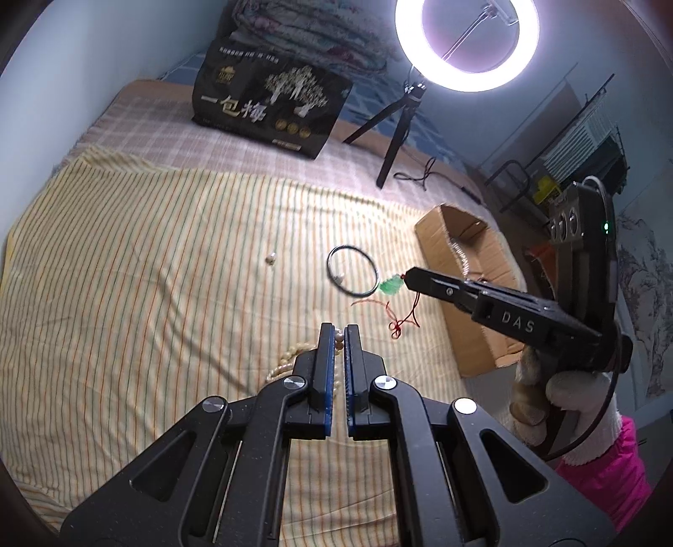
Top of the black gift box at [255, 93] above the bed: 13.0 cm
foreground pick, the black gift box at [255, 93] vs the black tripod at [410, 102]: The black gift box
